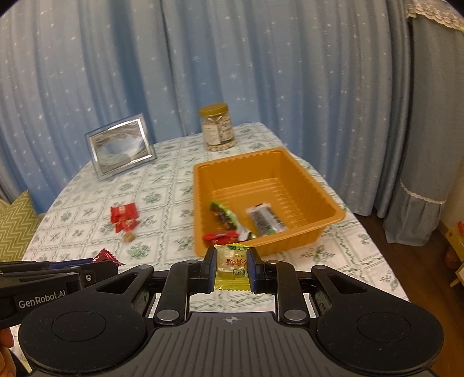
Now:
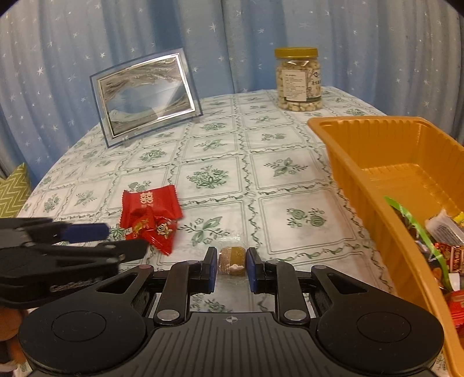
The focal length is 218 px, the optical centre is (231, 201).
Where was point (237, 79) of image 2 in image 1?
[185, 125]
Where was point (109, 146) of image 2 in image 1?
[99, 180]
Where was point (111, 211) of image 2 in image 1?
[105, 217]
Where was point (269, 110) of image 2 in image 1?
[198, 152]
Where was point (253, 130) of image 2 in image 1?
[182, 168]
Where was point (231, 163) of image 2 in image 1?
[164, 190]
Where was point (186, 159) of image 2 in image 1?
[143, 188]
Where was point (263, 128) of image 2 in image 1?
[188, 167]
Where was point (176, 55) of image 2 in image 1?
[138, 119]
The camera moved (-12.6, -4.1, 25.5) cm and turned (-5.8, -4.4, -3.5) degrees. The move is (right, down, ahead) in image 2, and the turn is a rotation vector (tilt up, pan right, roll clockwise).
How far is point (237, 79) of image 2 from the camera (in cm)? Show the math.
In image 1: (185, 125)
Lens distortion: too large to triangulate
Depth: about 60.2 cm
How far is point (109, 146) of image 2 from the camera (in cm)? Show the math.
In image 1: (99, 180)
Lens distortion: too large to triangulate
Depth: about 39.9 cm
